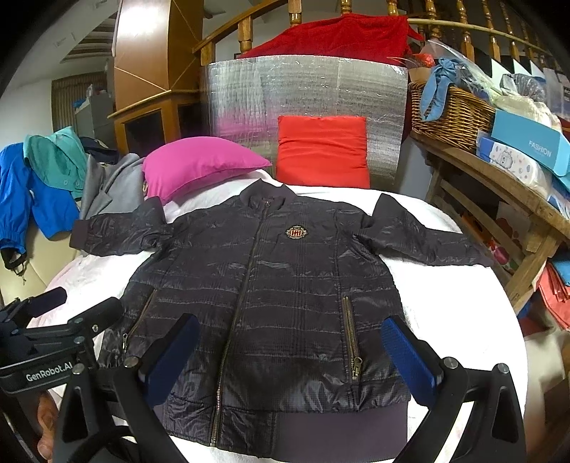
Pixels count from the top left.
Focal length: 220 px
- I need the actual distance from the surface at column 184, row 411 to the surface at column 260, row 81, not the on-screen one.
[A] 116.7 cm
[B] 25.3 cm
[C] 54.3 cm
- A
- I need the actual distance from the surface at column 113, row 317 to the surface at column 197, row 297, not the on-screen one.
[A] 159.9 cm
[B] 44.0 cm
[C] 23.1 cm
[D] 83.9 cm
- C
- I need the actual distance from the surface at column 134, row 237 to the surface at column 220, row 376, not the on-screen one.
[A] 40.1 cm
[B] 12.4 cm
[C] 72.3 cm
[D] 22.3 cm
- A
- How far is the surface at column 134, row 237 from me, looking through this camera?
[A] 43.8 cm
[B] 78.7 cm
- A
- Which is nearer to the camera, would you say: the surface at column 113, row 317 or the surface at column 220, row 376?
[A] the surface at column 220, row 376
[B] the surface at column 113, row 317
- B
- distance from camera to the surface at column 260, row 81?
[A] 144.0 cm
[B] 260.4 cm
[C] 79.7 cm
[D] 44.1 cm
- C
